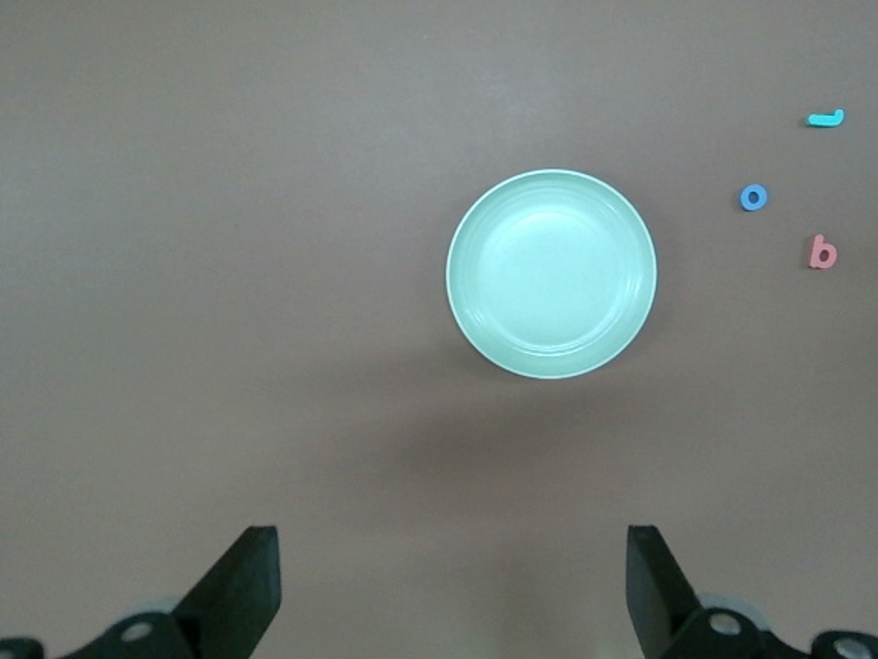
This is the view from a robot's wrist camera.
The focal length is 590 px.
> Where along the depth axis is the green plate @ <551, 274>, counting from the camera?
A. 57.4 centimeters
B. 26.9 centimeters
A
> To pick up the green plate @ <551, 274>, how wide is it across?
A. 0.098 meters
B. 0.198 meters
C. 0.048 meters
B
